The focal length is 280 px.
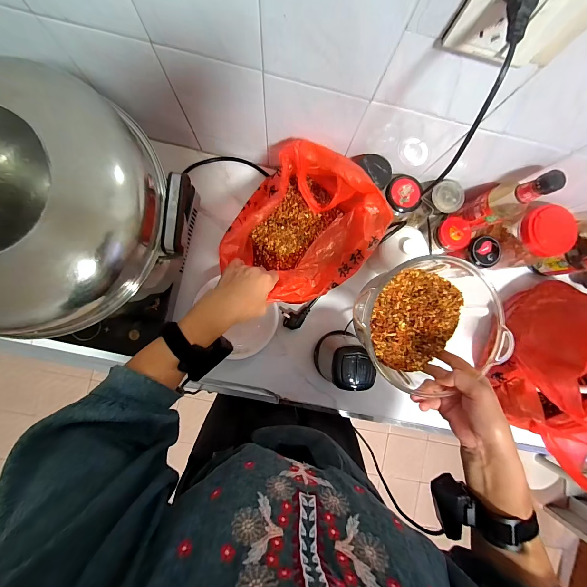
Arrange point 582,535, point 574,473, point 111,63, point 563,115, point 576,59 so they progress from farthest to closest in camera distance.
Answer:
point 582,535 → point 574,473 → point 111,63 → point 563,115 → point 576,59

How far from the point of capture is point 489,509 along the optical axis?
0.321 metres

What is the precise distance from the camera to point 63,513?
0.718ft

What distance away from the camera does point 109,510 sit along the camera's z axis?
228mm

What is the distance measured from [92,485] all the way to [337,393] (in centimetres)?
47.0

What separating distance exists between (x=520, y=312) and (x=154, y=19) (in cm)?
79.5

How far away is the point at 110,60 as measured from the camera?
454mm

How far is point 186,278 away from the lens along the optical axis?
0.587m

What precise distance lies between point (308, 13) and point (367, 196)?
0.786 ft

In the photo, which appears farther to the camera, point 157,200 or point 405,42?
point 157,200

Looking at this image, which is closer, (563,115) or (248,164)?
(563,115)

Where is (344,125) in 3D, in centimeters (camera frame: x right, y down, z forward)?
(8.2, -26.8, 45.4)

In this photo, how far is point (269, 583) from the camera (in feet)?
0.671

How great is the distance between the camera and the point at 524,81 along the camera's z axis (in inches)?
12.57

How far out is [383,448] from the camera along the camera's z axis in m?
1.380

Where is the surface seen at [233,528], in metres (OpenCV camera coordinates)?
(-0.050, 0.196, 0.237)

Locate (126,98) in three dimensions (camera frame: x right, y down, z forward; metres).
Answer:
(-0.294, -0.343, 0.502)

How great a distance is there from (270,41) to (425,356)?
45.5cm

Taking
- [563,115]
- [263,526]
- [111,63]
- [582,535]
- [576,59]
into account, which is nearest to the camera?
[263,526]

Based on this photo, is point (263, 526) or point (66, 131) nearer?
point (263, 526)

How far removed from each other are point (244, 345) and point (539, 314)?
0.610 m

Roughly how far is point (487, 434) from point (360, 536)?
177mm

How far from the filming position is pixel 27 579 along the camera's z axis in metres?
0.179
